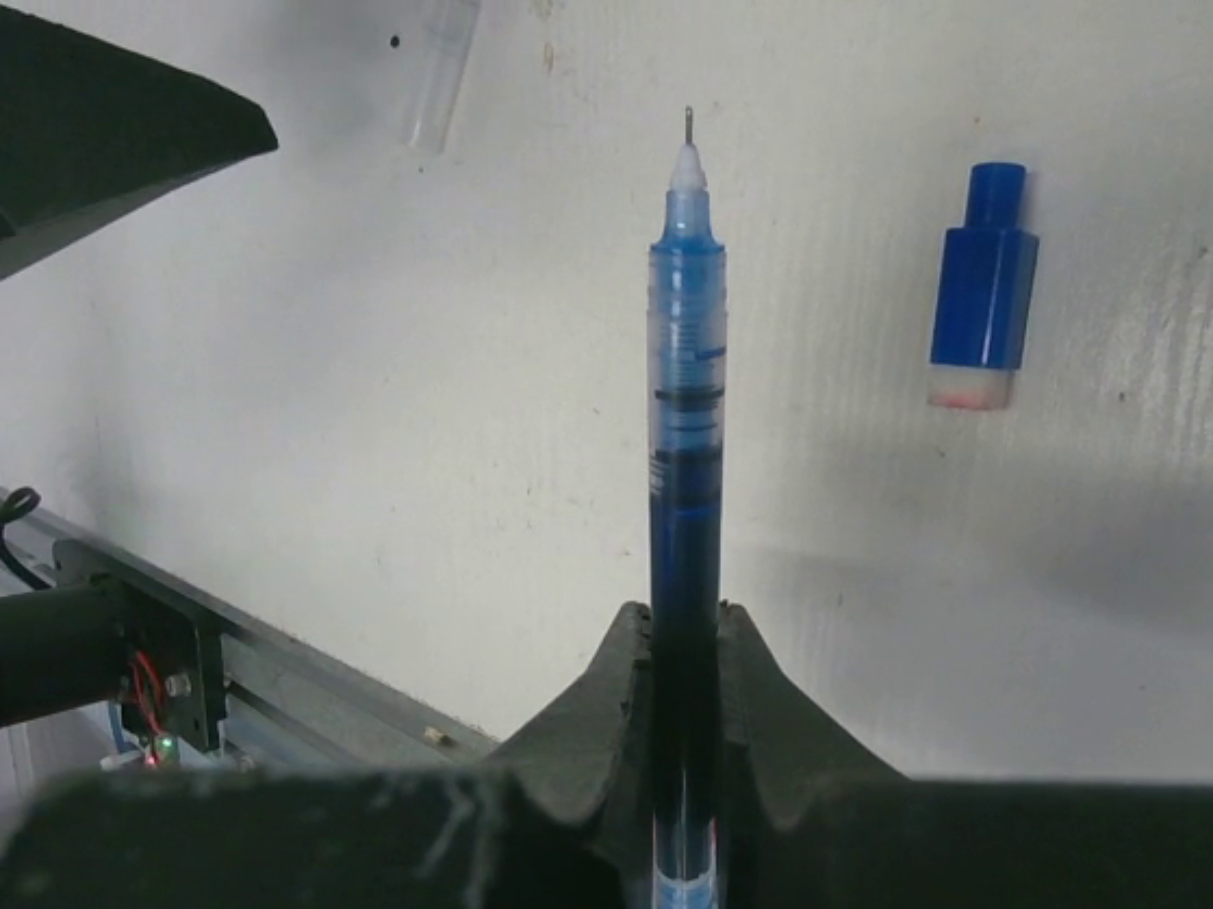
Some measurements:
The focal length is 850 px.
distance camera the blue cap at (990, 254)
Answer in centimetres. 13.8
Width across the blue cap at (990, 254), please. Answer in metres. 0.016
